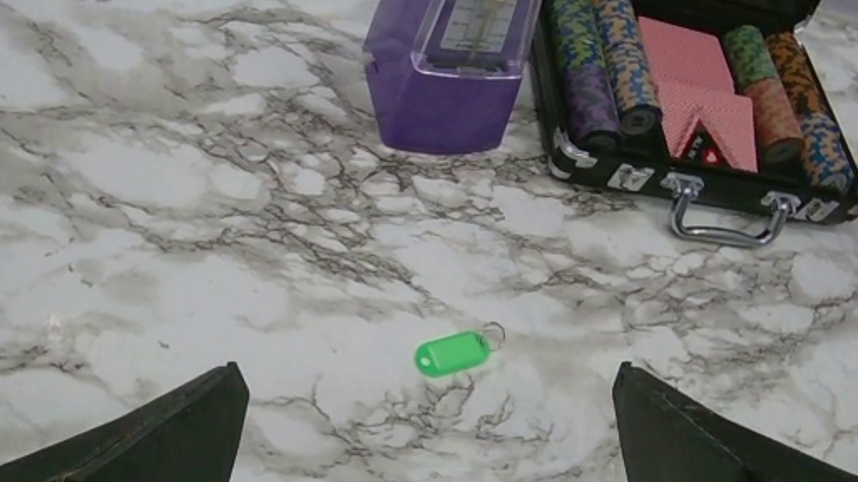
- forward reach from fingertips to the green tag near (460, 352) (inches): 6.0
